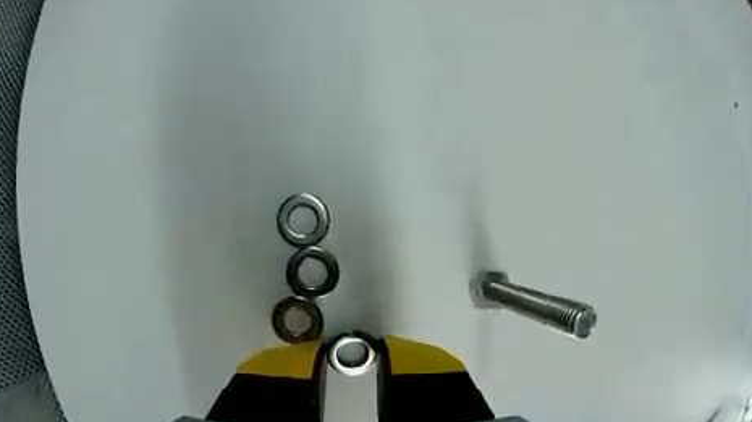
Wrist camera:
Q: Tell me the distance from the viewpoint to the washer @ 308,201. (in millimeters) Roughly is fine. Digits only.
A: 129
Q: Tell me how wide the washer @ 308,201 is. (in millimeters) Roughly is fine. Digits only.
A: 20
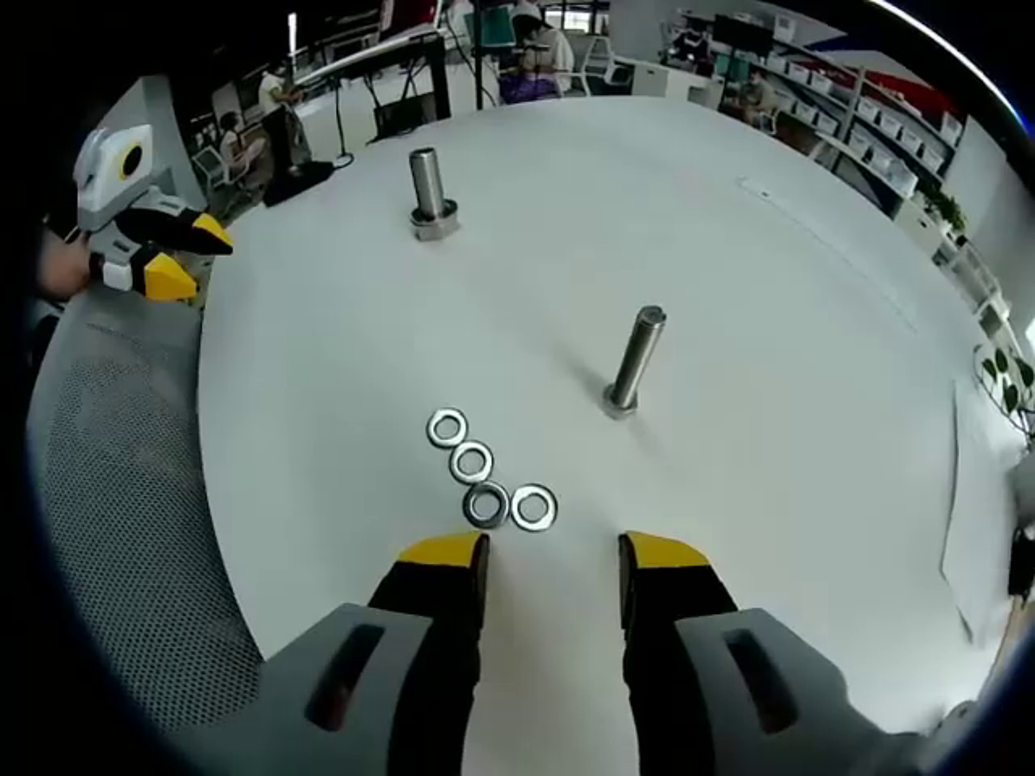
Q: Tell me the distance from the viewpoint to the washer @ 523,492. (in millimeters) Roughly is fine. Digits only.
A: 137
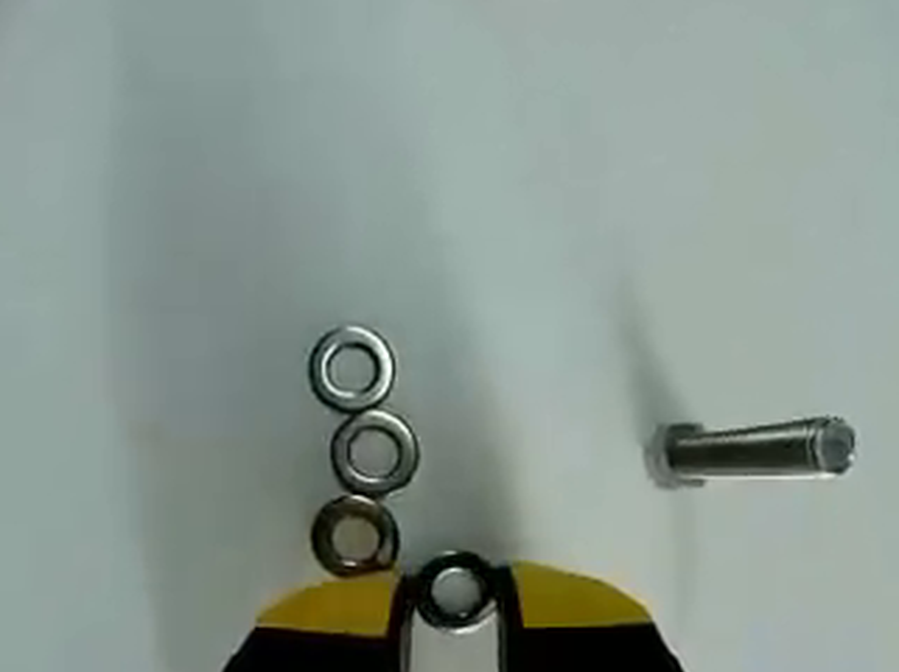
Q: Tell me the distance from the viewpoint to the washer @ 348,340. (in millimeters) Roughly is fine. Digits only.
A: 137
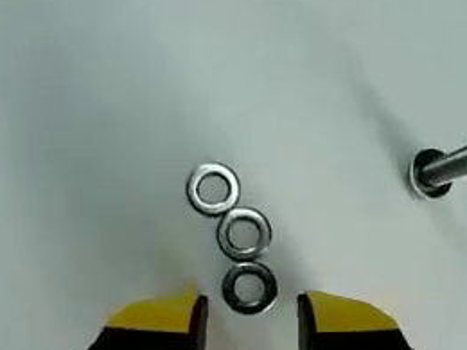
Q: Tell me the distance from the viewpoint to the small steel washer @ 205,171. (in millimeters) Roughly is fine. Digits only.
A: 138
